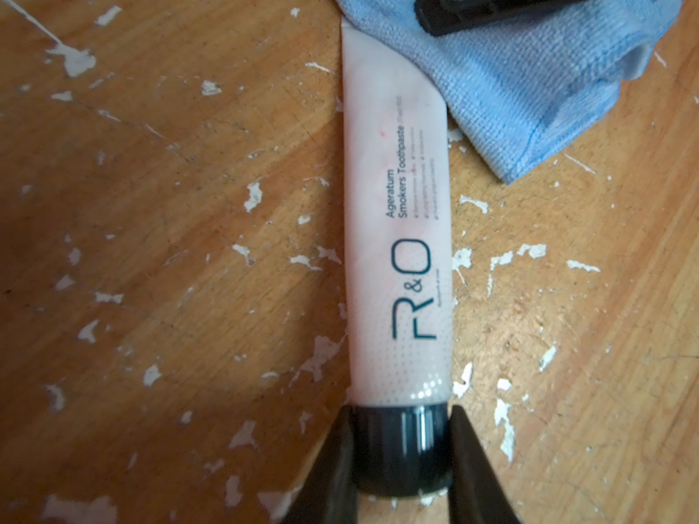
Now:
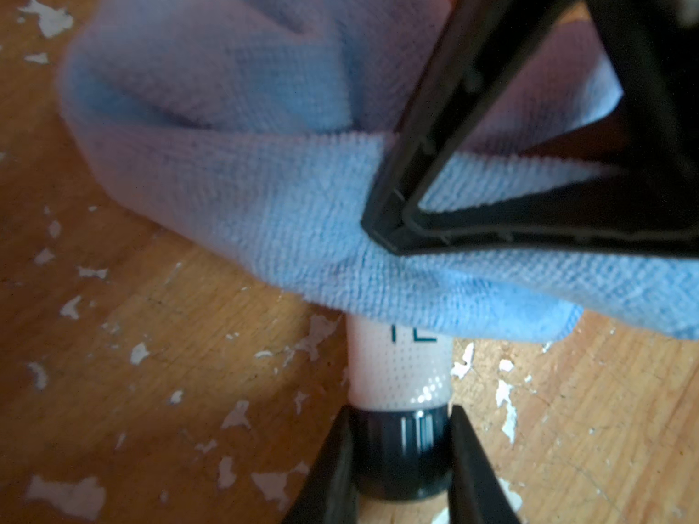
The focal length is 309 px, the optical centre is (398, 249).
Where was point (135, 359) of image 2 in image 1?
[147, 381]
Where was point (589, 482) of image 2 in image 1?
[586, 500]
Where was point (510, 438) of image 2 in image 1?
[508, 456]
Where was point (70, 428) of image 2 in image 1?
[85, 448]
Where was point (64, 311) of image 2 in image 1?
[82, 335]
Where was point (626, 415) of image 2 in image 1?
[623, 433]
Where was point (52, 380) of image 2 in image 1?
[69, 402]
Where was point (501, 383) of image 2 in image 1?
[499, 402]
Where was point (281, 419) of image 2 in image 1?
[286, 439]
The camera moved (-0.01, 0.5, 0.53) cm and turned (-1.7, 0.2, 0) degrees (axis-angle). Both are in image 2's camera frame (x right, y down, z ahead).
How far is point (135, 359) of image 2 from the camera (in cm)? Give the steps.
Same point in image 1: (147, 381)
Lens distortion: small, but non-square pixels can throw off triangulation
Depth ≈ 9.4 cm
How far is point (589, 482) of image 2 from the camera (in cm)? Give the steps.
Same point in image 1: (586, 500)
Lens distortion: small, but non-square pixels can throw off triangulation
Depth ≈ 12.7 cm
